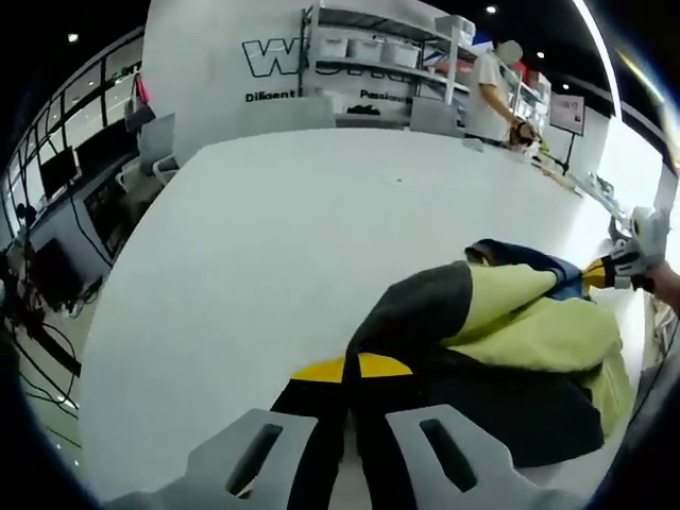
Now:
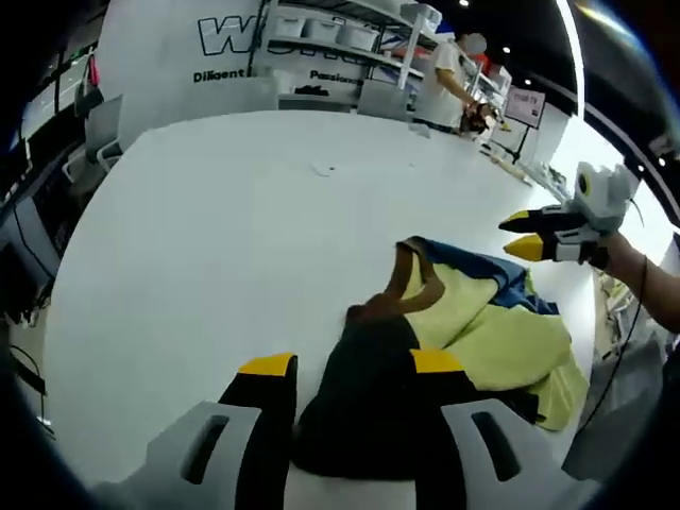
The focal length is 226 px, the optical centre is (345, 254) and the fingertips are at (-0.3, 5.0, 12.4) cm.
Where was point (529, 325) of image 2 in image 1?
[585, 313]
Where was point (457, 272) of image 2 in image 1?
[519, 266]
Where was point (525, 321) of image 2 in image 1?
[581, 309]
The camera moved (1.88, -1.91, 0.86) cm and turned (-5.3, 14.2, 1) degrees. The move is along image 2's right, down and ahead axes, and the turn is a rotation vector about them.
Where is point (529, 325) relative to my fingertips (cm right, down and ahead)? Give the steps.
Match in image 1: (585, 313)
Lens distortion: too large to triangulate
Depth ≈ 13.8 cm
Right of the camera ≈ 15.8 cm
Down from the camera ≈ 6.1 cm
Offset = (right, down, depth) - fingertips = (15.8, 6.1, 13.8) - (-0.3, 5.0, 12.4) = (16.1, 1.1, 1.4) cm
Between the fingers? no
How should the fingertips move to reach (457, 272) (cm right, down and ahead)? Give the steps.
Match in image 1: (519, 266)
Lens distortion: too large to triangulate
Depth ≈ 23.7 cm
Right of the camera ≈ 12.9 cm
Down from the camera ≈ 2.1 cm
Offset = (right, down, depth) - fingertips = (12.9, 2.1, 23.7) - (-0.3, 5.0, 12.4) = (13.2, -2.9, 11.3) cm
Between the fingers? no
